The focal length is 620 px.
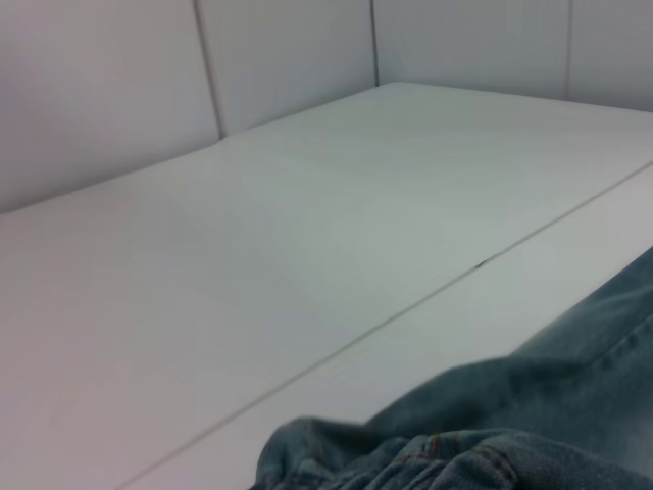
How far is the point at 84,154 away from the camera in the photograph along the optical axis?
2.922 ft

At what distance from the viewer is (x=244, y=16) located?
99.2 cm

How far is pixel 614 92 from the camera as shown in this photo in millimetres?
923

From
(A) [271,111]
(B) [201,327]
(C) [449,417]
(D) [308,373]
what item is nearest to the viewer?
(C) [449,417]

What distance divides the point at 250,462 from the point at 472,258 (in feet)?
0.952

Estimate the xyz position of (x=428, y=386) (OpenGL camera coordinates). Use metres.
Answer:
(0.073, -0.093, -0.421)

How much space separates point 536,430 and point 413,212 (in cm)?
33.9

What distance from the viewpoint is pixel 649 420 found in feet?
1.235

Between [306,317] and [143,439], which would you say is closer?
[143,439]

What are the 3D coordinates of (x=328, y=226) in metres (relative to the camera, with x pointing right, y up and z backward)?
(0.009, 0.025, -0.681)

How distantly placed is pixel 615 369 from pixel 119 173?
74.0 cm

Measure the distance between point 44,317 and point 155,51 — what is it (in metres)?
0.481

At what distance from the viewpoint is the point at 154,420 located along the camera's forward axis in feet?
1.434

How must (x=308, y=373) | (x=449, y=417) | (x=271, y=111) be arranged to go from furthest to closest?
(x=271, y=111) → (x=308, y=373) → (x=449, y=417)

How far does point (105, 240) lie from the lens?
2.401 feet

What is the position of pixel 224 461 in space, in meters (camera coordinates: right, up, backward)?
(-0.059, -0.134, -0.393)

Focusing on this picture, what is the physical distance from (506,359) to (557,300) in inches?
4.02

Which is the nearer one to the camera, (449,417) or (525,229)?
(449,417)

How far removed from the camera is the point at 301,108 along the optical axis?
112.0 centimetres

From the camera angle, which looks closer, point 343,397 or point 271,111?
point 343,397

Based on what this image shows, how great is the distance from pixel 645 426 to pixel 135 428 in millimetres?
326

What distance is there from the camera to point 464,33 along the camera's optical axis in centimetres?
106.9

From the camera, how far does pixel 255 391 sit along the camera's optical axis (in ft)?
1.472
